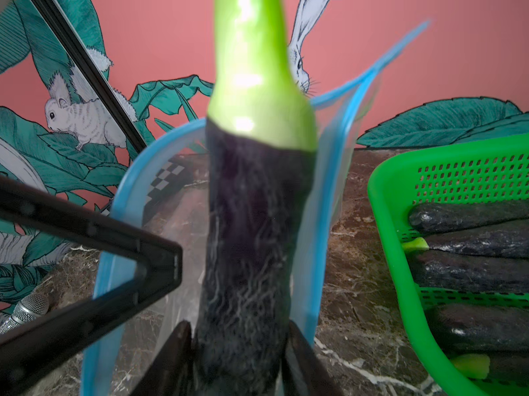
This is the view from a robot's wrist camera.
To slide the green basket seen at <422, 176> to the nearest side edge of the photo, which way should it move, left or right? right
If the dark purple eggplant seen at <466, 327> gets towed away from the middle of the image, which side goes last, left or right? left
